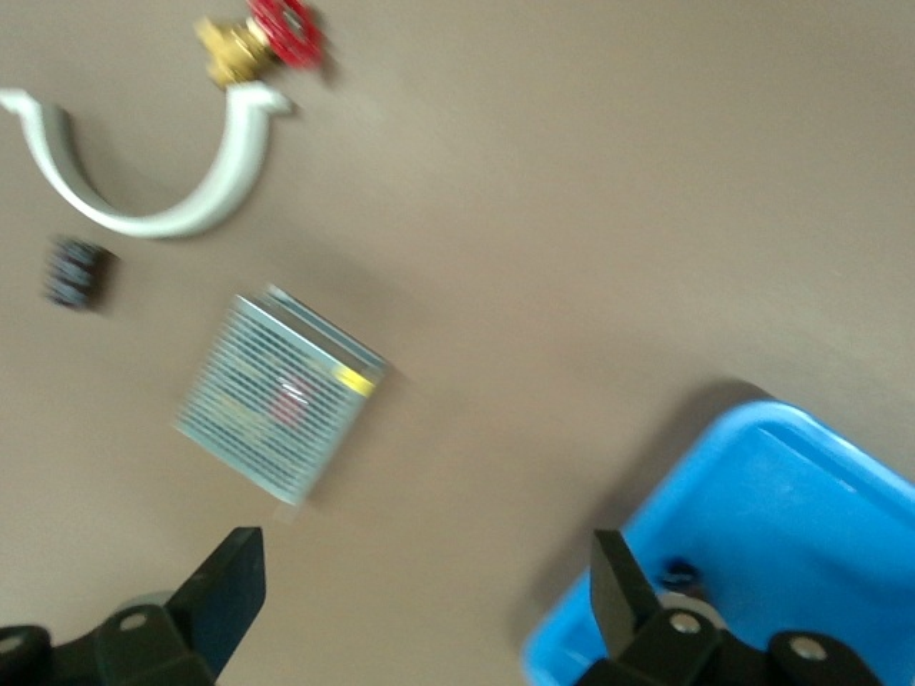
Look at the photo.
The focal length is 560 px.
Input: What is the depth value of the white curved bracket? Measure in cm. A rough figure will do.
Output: 36
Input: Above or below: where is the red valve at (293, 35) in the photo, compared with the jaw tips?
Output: above
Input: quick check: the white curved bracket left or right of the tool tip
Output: left
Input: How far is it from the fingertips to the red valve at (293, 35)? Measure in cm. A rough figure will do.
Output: 31
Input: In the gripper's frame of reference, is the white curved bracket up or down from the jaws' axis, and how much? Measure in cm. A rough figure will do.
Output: up: 16
